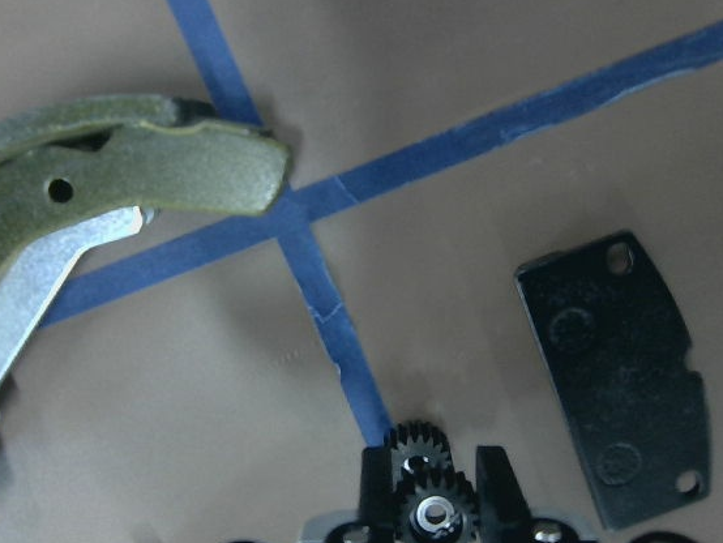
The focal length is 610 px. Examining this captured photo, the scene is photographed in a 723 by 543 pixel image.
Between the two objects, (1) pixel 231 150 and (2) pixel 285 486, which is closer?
(1) pixel 231 150

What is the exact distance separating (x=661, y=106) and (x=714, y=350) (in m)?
0.076

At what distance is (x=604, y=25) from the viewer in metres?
0.160

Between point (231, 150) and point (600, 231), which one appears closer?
point (231, 150)

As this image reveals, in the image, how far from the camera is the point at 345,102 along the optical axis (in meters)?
0.165

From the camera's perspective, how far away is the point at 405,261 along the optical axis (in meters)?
0.175

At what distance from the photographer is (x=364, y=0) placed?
0.522 feet

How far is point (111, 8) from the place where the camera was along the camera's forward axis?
0.526 feet

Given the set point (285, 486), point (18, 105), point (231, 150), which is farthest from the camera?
point (285, 486)

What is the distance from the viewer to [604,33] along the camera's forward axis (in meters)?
0.160

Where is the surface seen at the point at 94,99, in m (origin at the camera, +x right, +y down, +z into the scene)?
(-0.059, -0.038, 0.135)

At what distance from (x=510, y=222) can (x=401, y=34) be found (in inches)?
2.36

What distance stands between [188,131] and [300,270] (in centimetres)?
5.2

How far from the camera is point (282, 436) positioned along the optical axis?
18.7cm

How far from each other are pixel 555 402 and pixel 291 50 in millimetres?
128

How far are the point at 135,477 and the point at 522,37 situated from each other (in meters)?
0.172

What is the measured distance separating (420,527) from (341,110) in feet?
0.363

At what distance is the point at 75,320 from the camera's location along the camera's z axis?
179 millimetres

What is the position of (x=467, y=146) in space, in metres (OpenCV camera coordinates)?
(0.030, -0.035, 0.167)

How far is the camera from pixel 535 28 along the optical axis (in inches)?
6.30

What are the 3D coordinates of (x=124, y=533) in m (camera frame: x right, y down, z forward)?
(-0.075, 0.083, 0.195)

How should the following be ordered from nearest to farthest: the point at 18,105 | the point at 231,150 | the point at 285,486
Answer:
1. the point at 231,150
2. the point at 18,105
3. the point at 285,486

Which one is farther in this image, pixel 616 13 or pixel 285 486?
pixel 285 486
